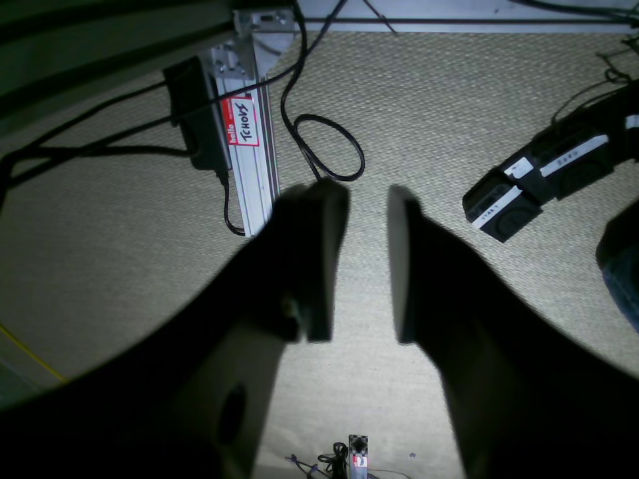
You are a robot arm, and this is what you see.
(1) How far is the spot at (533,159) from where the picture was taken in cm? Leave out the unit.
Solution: 53.9
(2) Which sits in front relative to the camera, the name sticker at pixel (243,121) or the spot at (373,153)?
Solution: name sticker at pixel (243,121)
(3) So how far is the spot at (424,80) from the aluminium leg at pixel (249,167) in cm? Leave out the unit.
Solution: 31.1
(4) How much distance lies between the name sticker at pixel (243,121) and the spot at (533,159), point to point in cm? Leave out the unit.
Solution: 44.6
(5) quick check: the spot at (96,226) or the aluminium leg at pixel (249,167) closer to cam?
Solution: aluminium leg at pixel (249,167)
